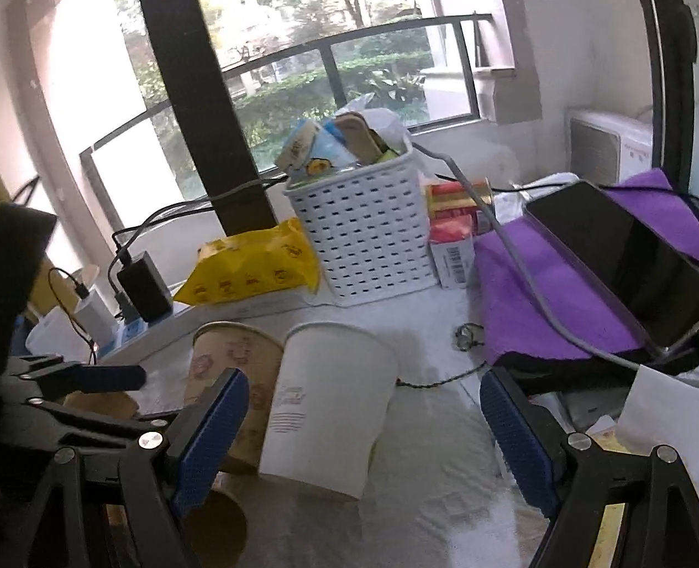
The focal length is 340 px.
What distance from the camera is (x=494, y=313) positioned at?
196 millimetres

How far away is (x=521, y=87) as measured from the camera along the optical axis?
57.77 inches

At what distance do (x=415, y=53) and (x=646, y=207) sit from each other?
1847mm

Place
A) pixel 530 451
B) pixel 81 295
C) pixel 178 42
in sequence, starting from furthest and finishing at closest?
pixel 81 295
pixel 178 42
pixel 530 451

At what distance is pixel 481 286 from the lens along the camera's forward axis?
221mm

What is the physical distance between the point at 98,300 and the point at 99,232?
158.9 cm

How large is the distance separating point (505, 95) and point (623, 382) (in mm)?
1866

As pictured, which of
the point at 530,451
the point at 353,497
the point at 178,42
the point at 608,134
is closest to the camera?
the point at 530,451

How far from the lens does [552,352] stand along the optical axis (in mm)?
163

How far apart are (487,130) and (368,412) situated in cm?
188.2

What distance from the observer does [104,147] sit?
4.730ft

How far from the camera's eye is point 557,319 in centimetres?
17.4

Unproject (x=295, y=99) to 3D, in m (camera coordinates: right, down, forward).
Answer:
(-0.299, -0.983, 1.620)

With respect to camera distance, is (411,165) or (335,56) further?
(335,56)

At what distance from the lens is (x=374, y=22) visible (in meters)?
1.44

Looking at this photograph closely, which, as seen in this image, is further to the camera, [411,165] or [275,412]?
[411,165]

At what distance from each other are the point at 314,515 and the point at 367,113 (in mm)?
276

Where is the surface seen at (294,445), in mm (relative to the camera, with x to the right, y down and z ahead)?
(-25, 72, 140)

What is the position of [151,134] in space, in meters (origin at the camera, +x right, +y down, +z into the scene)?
(-1.087, -0.804, 1.500)

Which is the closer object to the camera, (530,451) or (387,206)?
(530,451)

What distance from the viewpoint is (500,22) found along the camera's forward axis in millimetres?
1300

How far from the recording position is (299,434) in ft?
0.47

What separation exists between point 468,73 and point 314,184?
6.169 feet
